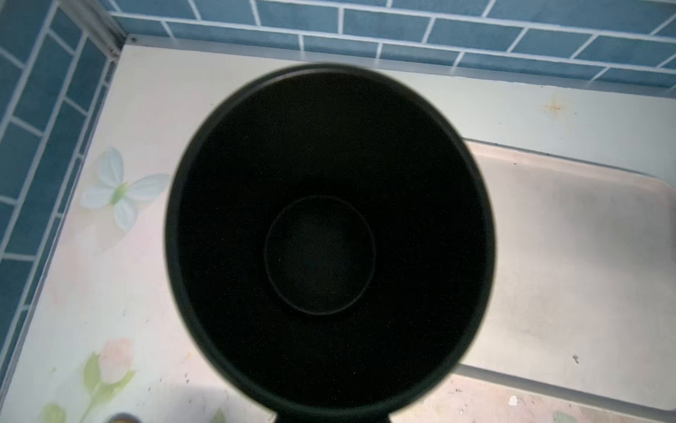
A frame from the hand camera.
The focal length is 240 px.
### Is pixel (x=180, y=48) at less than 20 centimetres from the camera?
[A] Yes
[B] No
B

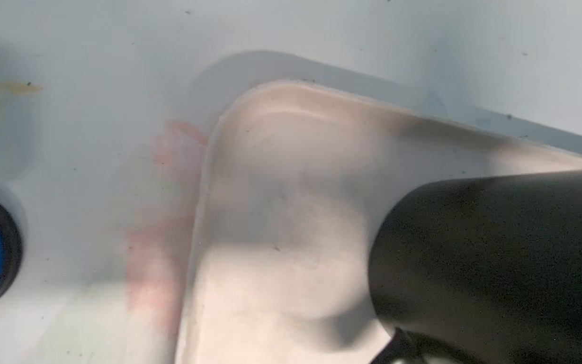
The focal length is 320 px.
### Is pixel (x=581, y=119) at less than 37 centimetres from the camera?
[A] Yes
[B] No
A

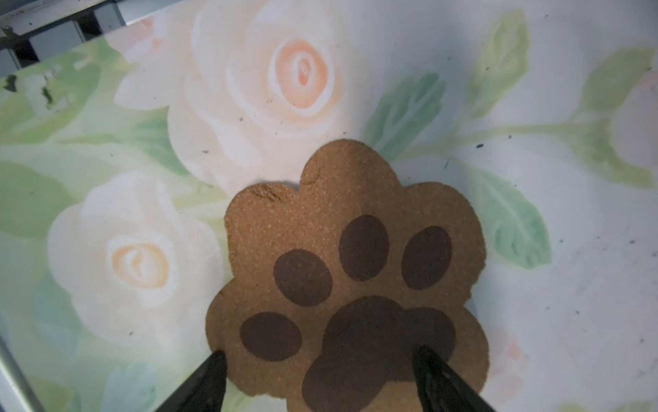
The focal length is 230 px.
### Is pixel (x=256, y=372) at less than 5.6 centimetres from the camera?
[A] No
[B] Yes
A

